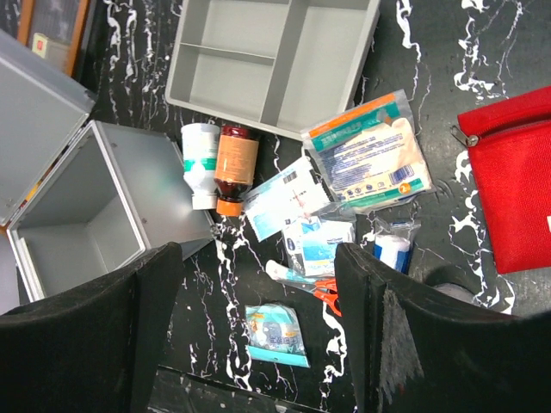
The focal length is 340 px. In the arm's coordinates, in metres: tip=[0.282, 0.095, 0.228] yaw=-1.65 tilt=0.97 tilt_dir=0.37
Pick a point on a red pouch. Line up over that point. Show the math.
Red pouch: pixel (505, 133)
Spot straight below the gripper: (375, 220)
Offset right in the image ≈ 0.100 m
Offset up in the image ≈ 0.070 m
Image right, in the arm's axes = (cos(yaw), sin(yaw)) = (cos(-1.65), sin(-1.65)) = (-0.079, -0.997)
Image up, in the arm's axes = (-sin(yaw), cos(yaw)) = (0.997, -0.079)
Move = offset right × image right + offset up × image up = 0.100 × (-0.079, -0.997) + 0.070 × (0.997, -0.079) = (0.062, -0.105) m
Target = tip + move = (0.282, 0.095) + (0.062, -0.105) = (0.344, -0.010) m
Length of the move = √(0.062² + (-0.105)²) = 0.122 m
Already lined up (within 0.02 m)? 0.122 ≥ 0.02, so no
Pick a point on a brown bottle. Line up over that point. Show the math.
Brown bottle: pixel (238, 150)
Spot straight below the gripper: (375, 220)
Offset right in the image ≈ -0.139 m
Offset up in the image ≈ 0.070 m
Image right, in the arm's axes = (cos(yaw), sin(yaw)) = (cos(-1.65), sin(-1.65)) = (-0.079, -0.997)
Image up, in the arm's axes = (-sin(yaw), cos(yaw)) = (0.997, -0.079)
Move = offset right × image right + offset up × image up = -0.139 × (-0.079, -0.997) + 0.070 × (0.997, -0.079) = (0.081, 0.133) m
Target = tip + move = (0.282, 0.095) + (0.081, 0.133) = (0.363, 0.228) m
Length of the move = √(0.081² + 0.133²) = 0.156 m
Already lined up (within 0.02 m)? 0.156 ≥ 0.02, so no
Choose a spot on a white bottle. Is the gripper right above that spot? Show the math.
White bottle: pixel (200, 137)
Spot straight below the gripper: (375, 220)
Offset right in the image ≈ -0.198 m
Offset up in the image ≈ 0.090 m
Image right, in the arm's axes = (cos(yaw), sin(yaw)) = (cos(-1.65), sin(-1.65)) = (-0.079, -0.997)
Image up, in the arm's axes = (-sin(yaw), cos(yaw)) = (0.997, -0.079)
Move = offset right × image right + offset up × image up = -0.198 × (-0.079, -0.997) + 0.090 × (0.997, -0.079) = (0.105, 0.190) m
Target = tip + move = (0.282, 0.095) + (0.105, 0.190) = (0.387, 0.285) m
Length of the move = √(0.105² + 0.190²) = 0.217 m
Lined up (within 0.02 m)? 0.217 ≥ 0.02, so no
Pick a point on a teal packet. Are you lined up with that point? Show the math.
Teal packet: pixel (272, 323)
Spot straight below the gripper: (375, 220)
Offset right in the image ≈ -0.117 m
Offset up in the image ≈ -0.124 m
Image right, in the arm's axes = (cos(yaw), sin(yaw)) = (cos(-1.65), sin(-1.65)) = (-0.079, -0.997)
Image up, in the arm's axes = (-sin(yaw), cos(yaw)) = (0.997, -0.079)
Move = offset right × image right + offset up × image up = -0.117 × (-0.079, -0.997) + (-0.124) × (0.997, -0.079) = (-0.114, 0.126) m
Target = tip + move = (0.282, 0.095) + (-0.114, 0.126) = (0.168, 0.221) m
Length of the move = √((-0.114)² + 0.126²) = 0.170 m
Lined up (within 0.02 m)? 0.170 ≥ 0.02, so no
